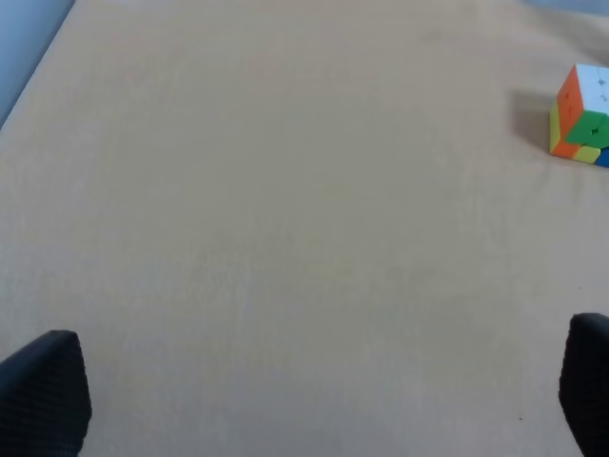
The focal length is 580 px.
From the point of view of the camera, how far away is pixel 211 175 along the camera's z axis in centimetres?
44.5

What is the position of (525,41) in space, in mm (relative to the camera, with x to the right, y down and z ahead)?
(213, -184, 573)

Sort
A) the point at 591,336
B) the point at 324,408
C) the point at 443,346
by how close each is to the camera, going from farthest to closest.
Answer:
the point at 443,346 → the point at 324,408 → the point at 591,336

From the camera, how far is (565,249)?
0.434 metres

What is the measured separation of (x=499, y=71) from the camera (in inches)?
21.43

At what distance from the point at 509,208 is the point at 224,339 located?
24.2 cm

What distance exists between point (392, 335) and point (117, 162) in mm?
242

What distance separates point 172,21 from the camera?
1.784 feet

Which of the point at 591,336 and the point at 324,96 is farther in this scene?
the point at 324,96

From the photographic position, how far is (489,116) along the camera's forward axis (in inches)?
20.04

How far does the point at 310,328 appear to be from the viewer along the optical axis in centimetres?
38.0

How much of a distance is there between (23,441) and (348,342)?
0.960 feet

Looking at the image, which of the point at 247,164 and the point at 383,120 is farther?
the point at 383,120

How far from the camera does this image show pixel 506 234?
0.438 meters

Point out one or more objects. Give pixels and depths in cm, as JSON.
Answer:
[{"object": "cube", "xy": [582, 114], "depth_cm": 44.6}]

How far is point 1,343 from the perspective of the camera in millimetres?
355

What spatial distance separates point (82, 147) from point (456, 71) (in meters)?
0.333

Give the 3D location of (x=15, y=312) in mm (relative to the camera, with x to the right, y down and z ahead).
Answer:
(-182, 52, 367)
